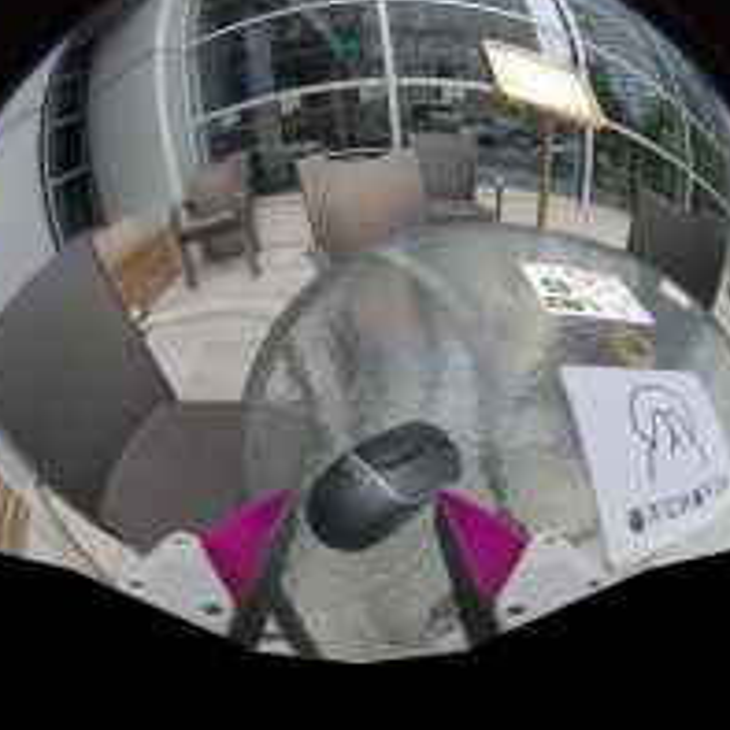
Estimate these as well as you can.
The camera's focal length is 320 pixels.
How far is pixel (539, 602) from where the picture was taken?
5.7 cm.

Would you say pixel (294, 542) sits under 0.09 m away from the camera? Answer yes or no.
No.

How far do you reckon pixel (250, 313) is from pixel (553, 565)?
62.8 cm.

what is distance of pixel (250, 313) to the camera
60.7 cm.

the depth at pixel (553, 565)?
7.2 cm.

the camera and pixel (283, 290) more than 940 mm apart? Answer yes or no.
Yes.

